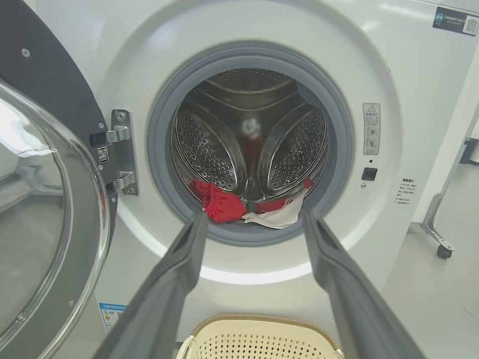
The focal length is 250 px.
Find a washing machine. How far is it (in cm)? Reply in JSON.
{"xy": [109, 100], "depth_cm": 34.0}
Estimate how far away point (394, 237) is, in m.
0.412
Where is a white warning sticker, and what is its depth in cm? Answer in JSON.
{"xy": [371, 107], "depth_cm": 35.0}
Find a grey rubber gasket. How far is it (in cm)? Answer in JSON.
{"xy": [264, 55], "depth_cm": 32.4}
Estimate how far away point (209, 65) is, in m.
0.324
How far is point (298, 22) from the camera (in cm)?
30.5
